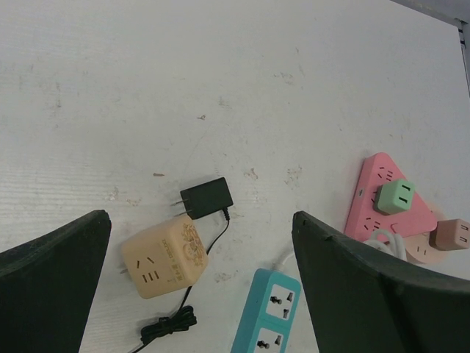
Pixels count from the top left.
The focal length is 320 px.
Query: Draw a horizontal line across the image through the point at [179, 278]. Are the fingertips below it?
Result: No.
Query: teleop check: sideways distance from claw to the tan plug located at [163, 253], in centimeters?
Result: 3.6 cm left or so.
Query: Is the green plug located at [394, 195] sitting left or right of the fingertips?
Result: I'd say right.
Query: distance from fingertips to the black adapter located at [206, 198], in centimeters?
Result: It measures 20.3 cm.
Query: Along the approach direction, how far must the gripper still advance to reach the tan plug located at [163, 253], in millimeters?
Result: That'd be 44 mm.
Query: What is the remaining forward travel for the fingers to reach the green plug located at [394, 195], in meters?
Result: Around 0.167 m forward.
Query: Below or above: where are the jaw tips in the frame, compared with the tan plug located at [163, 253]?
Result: The jaw tips appear above the tan plug located at [163, 253] in the frame.
